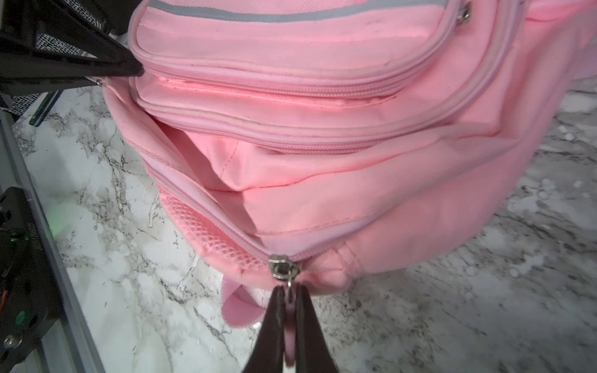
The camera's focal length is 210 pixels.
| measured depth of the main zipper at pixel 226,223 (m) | 0.11 |
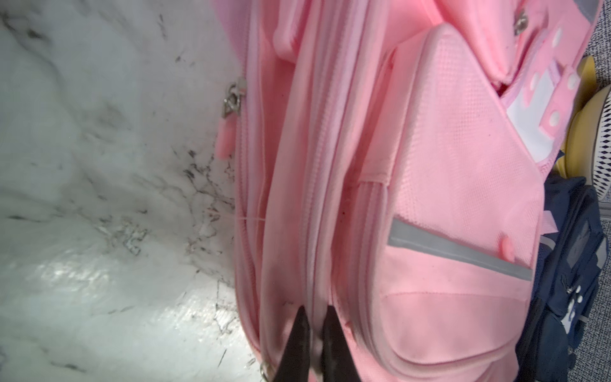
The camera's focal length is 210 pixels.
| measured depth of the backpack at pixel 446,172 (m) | 0.10 |
